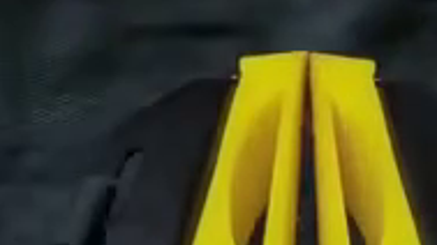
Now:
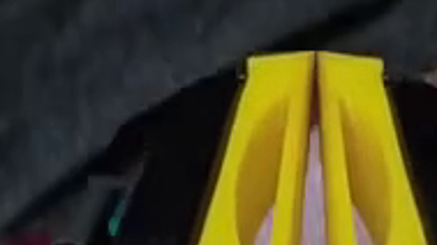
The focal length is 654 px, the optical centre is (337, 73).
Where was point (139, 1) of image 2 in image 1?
out of view
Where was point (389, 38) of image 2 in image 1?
out of view
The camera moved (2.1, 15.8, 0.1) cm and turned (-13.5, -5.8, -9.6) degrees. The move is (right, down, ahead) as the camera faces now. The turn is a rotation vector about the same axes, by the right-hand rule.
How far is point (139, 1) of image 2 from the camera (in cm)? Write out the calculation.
Match in image 1: out of view, so can't triangulate
Depth ~ 20.6 cm
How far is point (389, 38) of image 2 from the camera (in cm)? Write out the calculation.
Match in image 1: out of view, so can't triangulate
Depth ~ 25.0 cm
